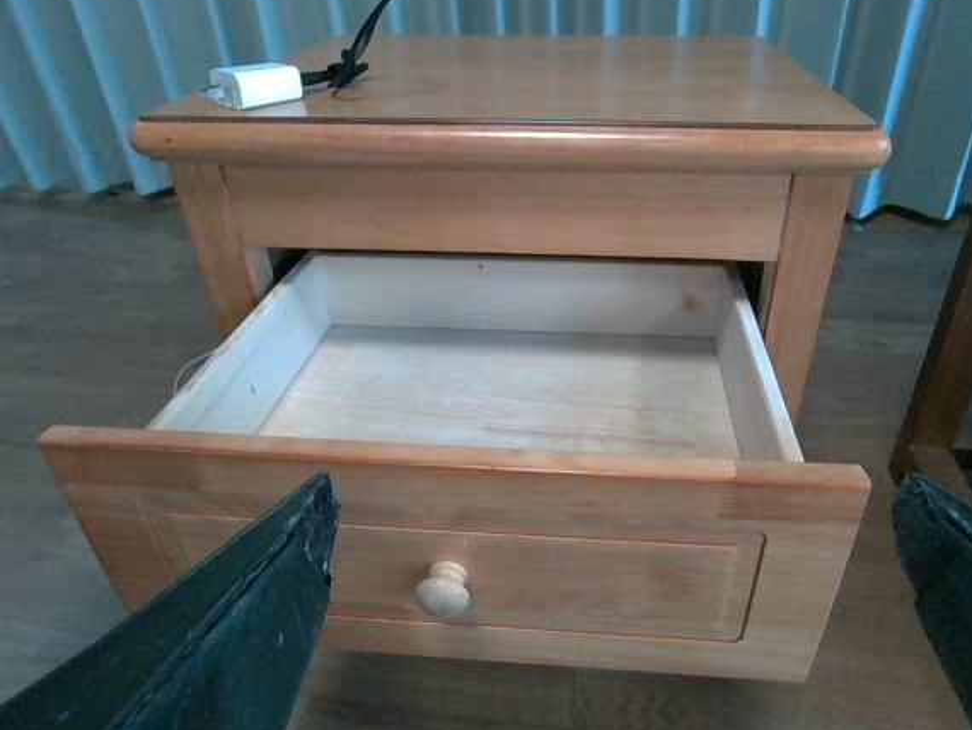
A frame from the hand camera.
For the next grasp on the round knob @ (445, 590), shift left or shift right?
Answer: Left.
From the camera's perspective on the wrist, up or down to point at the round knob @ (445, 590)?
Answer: Down.
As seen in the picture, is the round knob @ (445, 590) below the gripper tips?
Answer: Yes.
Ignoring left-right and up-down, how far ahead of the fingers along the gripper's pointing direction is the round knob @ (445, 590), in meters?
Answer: 0.137m.
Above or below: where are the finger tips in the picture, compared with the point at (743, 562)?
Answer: Above.
